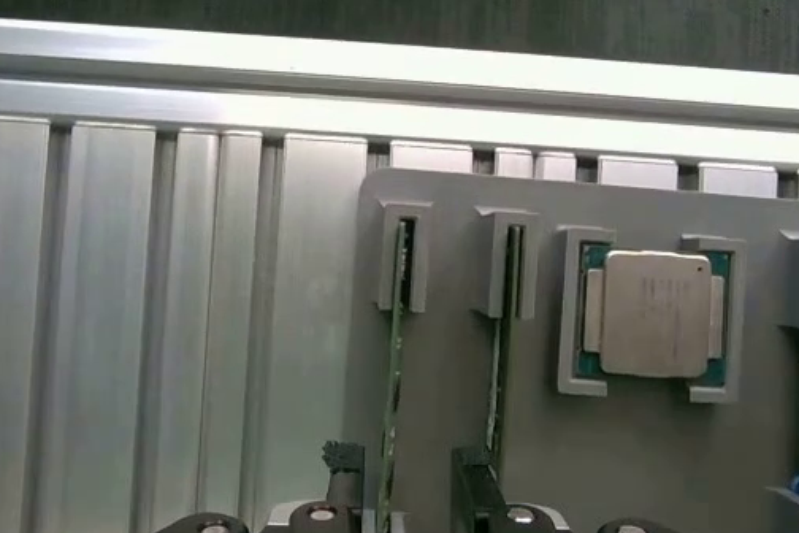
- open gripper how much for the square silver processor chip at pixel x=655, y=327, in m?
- 0.038 metres.
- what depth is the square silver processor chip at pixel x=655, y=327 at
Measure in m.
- 0.215 metres.
